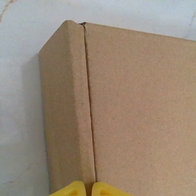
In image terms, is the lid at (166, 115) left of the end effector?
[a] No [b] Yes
a

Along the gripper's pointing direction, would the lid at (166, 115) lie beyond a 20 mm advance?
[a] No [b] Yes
b

